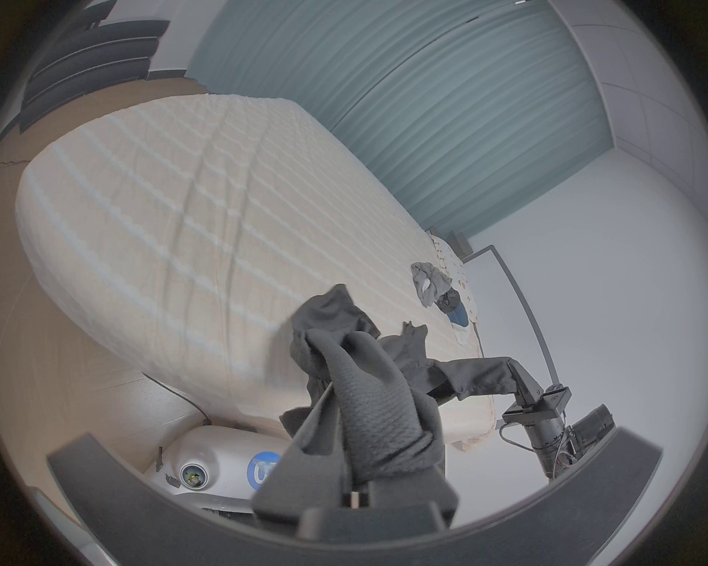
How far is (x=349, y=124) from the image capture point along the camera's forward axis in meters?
1.258

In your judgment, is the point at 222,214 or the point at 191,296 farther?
the point at 222,214

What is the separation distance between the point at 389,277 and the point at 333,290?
294 millimetres

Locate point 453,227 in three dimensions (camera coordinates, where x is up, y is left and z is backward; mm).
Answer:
(585, -1056, -1854)

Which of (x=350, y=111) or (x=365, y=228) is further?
(x=350, y=111)

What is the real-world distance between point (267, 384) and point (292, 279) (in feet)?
0.634

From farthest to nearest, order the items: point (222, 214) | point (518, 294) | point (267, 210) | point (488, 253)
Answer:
point (488, 253) > point (518, 294) > point (267, 210) > point (222, 214)

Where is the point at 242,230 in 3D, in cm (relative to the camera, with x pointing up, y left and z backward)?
(9.7, 20.8, -32.0)

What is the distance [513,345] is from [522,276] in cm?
57.5

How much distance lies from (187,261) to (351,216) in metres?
0.539

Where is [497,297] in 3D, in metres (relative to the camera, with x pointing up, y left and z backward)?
(-0.121, -1.131, -1.278)

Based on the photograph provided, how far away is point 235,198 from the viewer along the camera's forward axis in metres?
0.331

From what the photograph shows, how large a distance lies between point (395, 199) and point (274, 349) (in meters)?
1.361

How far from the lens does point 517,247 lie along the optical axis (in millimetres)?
1356

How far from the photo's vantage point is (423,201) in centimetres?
167.9

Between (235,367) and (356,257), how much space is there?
42.3 cm

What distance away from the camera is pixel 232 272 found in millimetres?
275

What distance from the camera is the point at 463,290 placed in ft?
3.952

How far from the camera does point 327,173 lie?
2.292 ft

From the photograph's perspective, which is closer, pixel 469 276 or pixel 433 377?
pixel 433 377

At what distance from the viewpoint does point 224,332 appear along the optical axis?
230 millimetres

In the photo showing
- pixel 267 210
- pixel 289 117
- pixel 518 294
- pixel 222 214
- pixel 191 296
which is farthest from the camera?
pixel 518 294

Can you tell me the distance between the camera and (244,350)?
0.240 m
